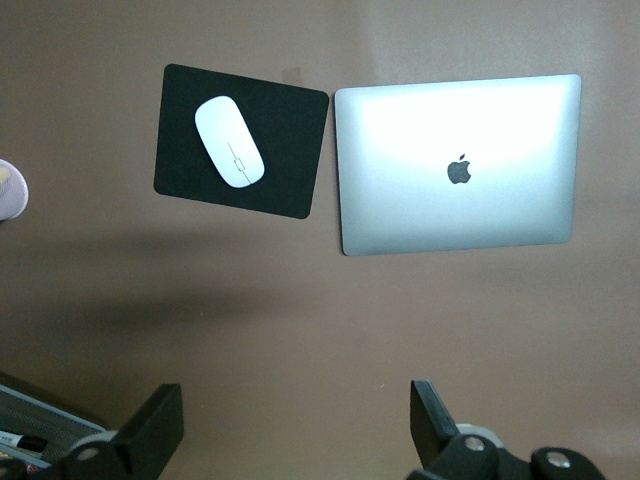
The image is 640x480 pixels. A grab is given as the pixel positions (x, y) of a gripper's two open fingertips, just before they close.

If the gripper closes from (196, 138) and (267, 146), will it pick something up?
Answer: Yes

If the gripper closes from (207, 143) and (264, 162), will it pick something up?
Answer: No

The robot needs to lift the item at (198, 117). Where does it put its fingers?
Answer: [[205, 156], [258, 130]]

